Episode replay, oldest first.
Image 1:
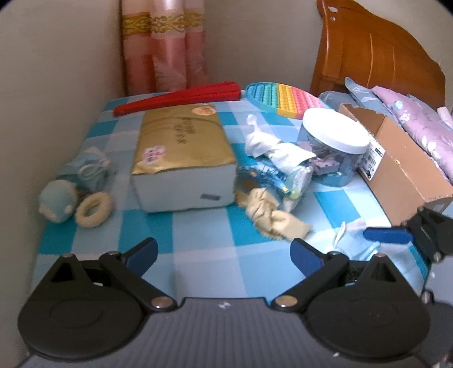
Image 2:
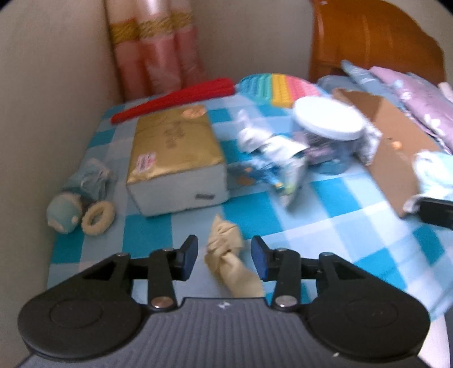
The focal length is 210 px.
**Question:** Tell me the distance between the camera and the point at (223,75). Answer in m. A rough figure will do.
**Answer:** 1.11 meters

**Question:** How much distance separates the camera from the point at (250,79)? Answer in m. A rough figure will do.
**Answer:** 0.50 meters

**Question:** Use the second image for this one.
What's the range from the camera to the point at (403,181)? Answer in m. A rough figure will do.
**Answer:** 0.19 meters

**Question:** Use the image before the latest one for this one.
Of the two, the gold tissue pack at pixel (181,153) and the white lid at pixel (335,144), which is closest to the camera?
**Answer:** the gold tissue pack

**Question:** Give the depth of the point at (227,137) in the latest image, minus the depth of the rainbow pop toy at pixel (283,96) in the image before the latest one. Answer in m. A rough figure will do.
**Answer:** -0.14 meters

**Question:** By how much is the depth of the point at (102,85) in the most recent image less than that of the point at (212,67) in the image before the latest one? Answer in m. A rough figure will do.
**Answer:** 0.62 meters

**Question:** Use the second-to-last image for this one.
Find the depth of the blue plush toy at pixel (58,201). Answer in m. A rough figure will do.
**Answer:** 0.17 meters

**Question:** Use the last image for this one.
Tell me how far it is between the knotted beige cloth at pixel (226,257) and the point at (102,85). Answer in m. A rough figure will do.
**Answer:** 0.52 meters

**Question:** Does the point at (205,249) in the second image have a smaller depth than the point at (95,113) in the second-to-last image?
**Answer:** yes

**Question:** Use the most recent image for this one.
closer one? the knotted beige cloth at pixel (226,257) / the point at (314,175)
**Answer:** the knotted beige cloth at pixel (226,257)

